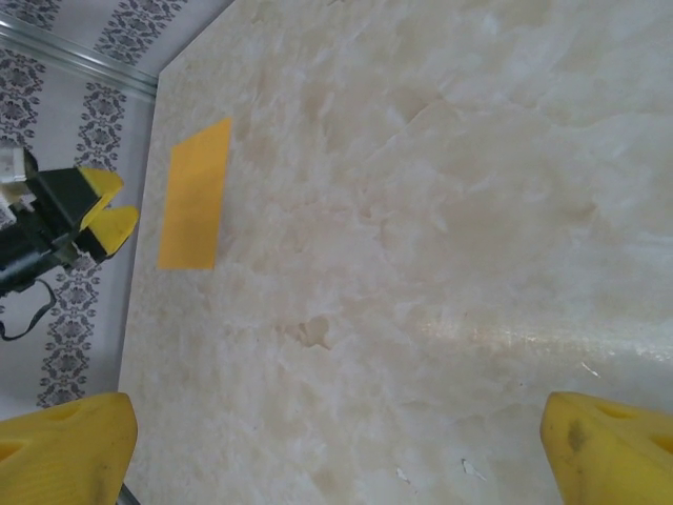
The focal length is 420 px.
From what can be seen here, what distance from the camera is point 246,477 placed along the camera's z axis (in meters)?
0.40

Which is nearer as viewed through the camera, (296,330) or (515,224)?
(515,224)

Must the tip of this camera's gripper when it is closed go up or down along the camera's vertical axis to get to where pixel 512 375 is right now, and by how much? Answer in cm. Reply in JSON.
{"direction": "down", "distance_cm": 2.9}

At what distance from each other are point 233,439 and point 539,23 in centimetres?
43.3

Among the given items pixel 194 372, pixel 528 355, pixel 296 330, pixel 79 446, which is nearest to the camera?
pixel 79 446

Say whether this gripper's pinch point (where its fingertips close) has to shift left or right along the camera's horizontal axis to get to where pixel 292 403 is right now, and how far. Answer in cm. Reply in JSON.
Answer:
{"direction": "left", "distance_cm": 3.9}

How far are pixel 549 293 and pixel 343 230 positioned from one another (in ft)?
0.55

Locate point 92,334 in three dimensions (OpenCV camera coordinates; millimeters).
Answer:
(-443, 139, 742)

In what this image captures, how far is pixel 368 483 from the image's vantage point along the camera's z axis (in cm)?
28.7

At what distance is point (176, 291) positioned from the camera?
57.8 centimetres

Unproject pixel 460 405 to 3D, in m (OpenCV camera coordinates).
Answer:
(0.073, 0.088, 0.245)

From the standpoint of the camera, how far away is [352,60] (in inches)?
14.15

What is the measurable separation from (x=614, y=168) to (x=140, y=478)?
67.4 centimetres

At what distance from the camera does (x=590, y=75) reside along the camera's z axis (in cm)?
21.5

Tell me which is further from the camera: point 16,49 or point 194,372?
point 16,49

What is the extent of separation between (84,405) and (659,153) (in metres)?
0.24

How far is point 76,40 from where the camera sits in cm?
70.9

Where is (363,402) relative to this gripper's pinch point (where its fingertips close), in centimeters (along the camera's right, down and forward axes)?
(1.9, 7.1, 20.8)

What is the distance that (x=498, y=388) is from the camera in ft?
0.75

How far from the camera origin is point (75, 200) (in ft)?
1.24

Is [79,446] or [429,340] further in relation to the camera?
[429,340]

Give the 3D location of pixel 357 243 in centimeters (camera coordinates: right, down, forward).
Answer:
(1.6, -1.1, 32.7)

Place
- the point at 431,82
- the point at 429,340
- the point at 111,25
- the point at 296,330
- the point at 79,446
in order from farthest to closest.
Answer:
1. the point at 111,25
2. the point at 296,330
3. the point at 431,82
4. the point at 429,340
5. the point at 79,446

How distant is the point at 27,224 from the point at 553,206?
434mm

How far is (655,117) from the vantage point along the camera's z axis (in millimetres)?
192

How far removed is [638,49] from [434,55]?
128 mm

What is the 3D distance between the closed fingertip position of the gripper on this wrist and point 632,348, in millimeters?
164
